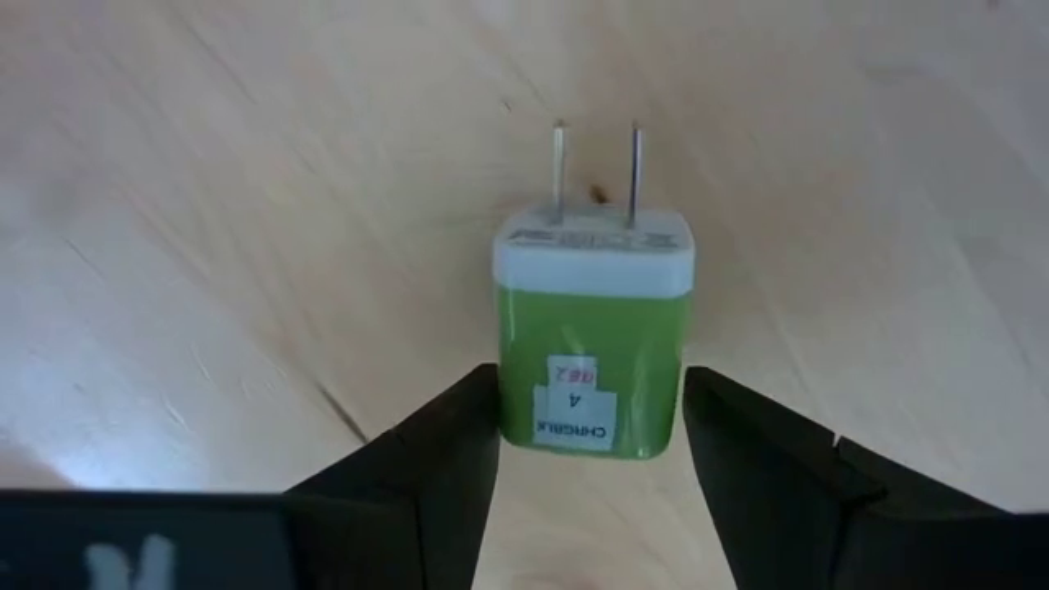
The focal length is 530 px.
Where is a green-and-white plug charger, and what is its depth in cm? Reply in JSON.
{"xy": [592, 264], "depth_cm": 8.3}
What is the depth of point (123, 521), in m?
0.04
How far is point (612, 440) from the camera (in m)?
0.09
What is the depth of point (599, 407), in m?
0.09
